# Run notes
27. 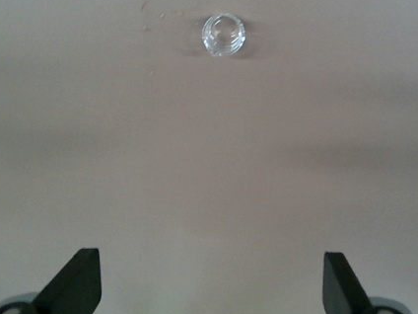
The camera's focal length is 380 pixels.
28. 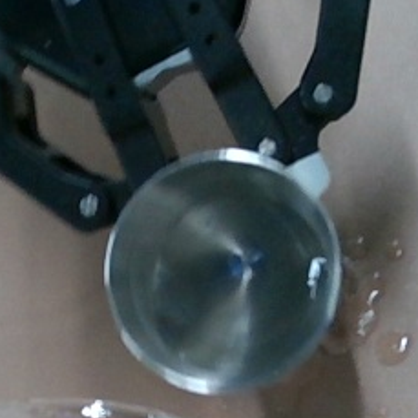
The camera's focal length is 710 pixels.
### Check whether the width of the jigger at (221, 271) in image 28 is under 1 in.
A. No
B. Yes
A. No

